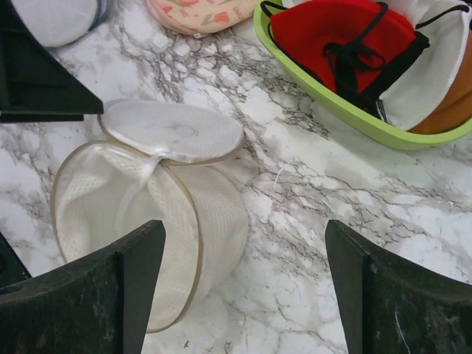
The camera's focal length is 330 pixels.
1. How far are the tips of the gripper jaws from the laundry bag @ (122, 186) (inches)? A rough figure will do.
approximately 8 inches
